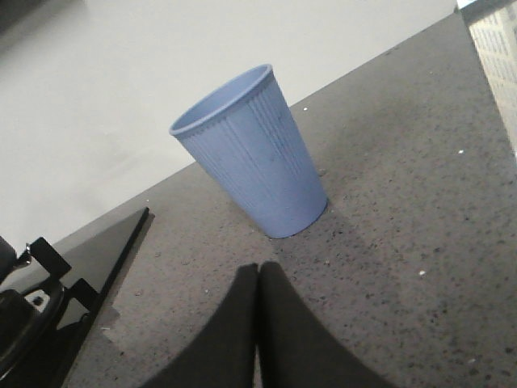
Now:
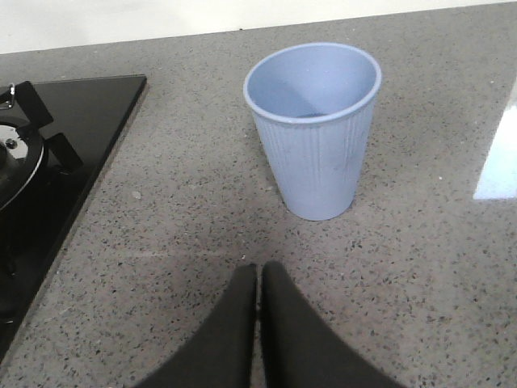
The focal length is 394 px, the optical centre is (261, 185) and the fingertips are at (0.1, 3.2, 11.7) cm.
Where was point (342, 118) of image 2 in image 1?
[240, 101]
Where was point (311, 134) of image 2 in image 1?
[223, 128]
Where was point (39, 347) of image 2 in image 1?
out of view
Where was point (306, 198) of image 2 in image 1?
[268, 207]
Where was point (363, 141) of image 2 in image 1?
[286, 127]
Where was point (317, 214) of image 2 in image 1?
[292, 225]
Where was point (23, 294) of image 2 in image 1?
out of view
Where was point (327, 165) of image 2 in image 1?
[259, 157]
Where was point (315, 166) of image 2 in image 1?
[249, 162]
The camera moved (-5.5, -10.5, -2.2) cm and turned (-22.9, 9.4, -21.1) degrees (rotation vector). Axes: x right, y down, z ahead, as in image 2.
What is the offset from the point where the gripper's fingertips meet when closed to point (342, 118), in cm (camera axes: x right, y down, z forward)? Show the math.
In image 1: (240, 101)
Lens distortion: small
With the camera's turn undone = (240, 101) rotated by (22.9, -9.4, 21.1) degrees = (236, -106)
Disparity in y = -106 - 118 = -224 px
Pixels from centre = -106 - 185 = -291 px
Depth = (focal length × move down - pixels from centre × move ahead) / disparity = (394 × (-10.5) - (-291) × (-2.2)) / (-224) = (-4137 - 640.2) / (-224) = -4777.2 / (-224) = 21.3 cm
Right of the camera = (x - centre x) × depth / focal length = (342 - 261) × 21.3 / 394 = 4.4 cm
Down from the camera = (y - centre y) × depth / focal length = (118 - 185) × 21.3 / 394 = -3.6 cm
From the fingertips = (right, down, depth) - fingertips = (4.4, -3.6, 21.3) - (0.1, 3.2, 11.7) = (4.3, -6.8, 9.6) cm
Would the fingertips close on that exact spot? no
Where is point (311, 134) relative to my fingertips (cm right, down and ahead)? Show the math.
In image 1: (223, 128)
Lens distortion: small
With the camera's turn undone = (223, 128) rotated by (22.9, -9.4, 21.1) degrees = (206, -80)
Disparity in y = -80 - 134 = -214 px
Pixels from centre = -80 - 185 = -265 px
Depth = (focal length × move down - pixels from centre × move ahead) / disparity = (394 × (-10.5) - (-265) × (-2.2)) / (-214) = (-4137 - 583) / (-214) = -4720 / (-214) = 22.1 cm
Right of the camera = (x - centre x) × depth / focal length = (311 - 261) × 22.1 / 394 = 2.8 cm
Down from the camera = (y - centre y) × depth / focal length = (134 - 185) × 22.1 / 394 = -2.9 cm
From the fingertips = (right, down, depth) - fingertips = (2.8, -2.9, 22.1) - (0.1, 3.2, 11.7) = (2.7, -6.1, 10.4) cm
Would the fingertips close on that exact spot? no
